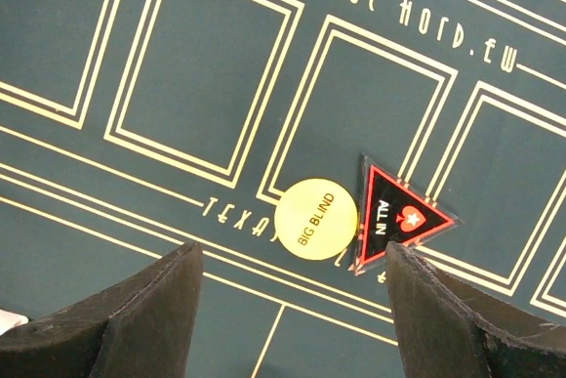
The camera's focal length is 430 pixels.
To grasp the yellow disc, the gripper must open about five centimetres.
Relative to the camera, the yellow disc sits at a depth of twenty-five centimetres.
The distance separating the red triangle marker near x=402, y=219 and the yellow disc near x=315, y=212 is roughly five centimetres.
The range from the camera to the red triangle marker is twenty-four centimetres.
